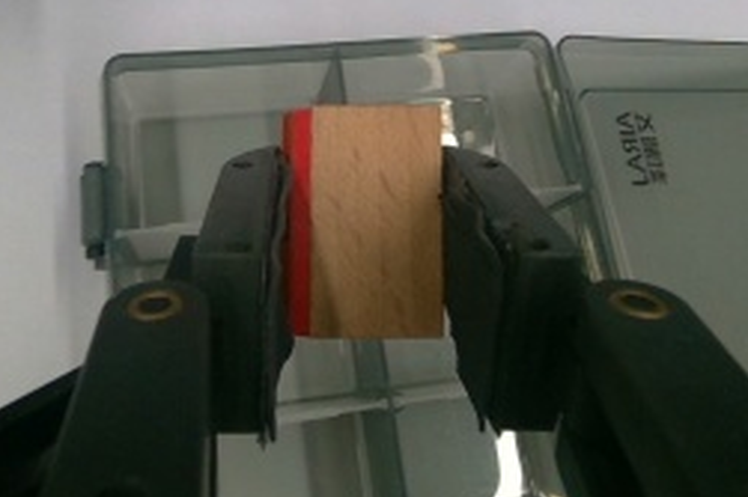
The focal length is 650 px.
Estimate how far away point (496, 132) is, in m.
0.22
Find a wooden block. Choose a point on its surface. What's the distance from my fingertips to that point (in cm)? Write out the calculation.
Where the fingertips would meet: at (357, 195), depth: about 11.2 cm
Wooden block: at (371, 218), depth: about 8.3 cm
Ahead = object depth - fingertip depth = 8.3 - 11.2 = -2.9 cm
Right of the fingertips: about 0.0 cm
Down from the fingertips: about 0.1 cm
Straight-line distance = sqrt(ahead^2 + right^2 + down^2) = sqrt((-2.9)^2 + 0.0^2 + 0.1^2) = 2.9 cm
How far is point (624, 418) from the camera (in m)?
0.06
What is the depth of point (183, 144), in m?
0.21
